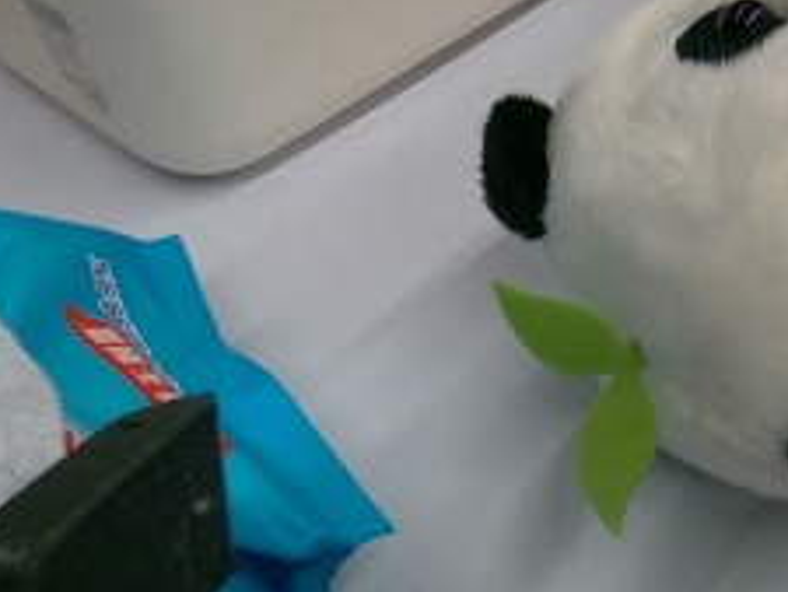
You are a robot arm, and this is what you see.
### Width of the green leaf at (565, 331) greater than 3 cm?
no

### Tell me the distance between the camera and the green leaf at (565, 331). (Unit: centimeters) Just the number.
16.6

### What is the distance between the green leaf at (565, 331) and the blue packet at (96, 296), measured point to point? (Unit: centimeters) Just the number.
10.4

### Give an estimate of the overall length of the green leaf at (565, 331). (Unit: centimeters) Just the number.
2.8

